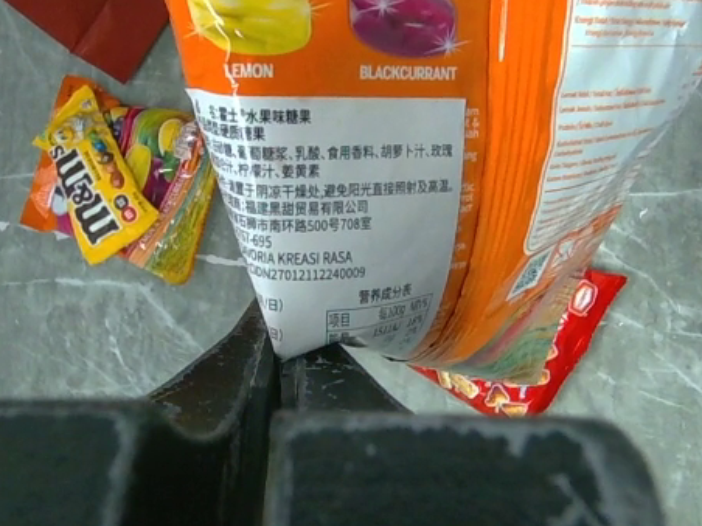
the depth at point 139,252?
~45.3 centimeters.
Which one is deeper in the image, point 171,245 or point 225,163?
Point 171,245.
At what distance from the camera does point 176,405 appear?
~7.8 centimeters.
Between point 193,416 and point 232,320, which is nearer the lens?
Point 193,416.
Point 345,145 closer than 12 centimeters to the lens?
Yes.
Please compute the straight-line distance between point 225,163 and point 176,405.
~3.5 centimeters.
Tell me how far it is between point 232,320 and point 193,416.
~39.3 centimeters.
